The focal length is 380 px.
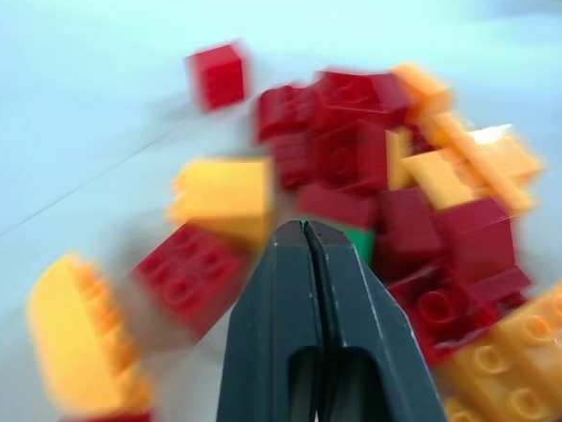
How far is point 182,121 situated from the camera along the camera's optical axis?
9.44 inches

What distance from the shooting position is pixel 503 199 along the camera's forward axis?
160 millimetres

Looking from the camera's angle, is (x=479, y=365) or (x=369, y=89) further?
(x=369, y=89)

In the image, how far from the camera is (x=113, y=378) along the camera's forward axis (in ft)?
0.377

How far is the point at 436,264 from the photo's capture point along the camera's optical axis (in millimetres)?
146

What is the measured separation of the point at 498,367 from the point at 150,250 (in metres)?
0.149

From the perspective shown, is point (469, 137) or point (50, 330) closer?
point (50, 330)

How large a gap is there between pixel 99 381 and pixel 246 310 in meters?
0.078

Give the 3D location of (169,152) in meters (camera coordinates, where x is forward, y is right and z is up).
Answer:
(0.222, -0.066, 0.035)

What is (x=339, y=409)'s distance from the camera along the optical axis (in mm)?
65

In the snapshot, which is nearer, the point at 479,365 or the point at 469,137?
the point at 479,365

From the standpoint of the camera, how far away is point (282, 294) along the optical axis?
0.064m

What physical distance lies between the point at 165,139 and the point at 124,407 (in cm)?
15.8

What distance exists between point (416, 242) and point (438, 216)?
1.7cm

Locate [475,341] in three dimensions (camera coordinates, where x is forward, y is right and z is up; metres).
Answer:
(0.131, 0.068, -0.046)

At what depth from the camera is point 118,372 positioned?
0.118m

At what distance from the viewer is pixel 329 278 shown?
0.068 m
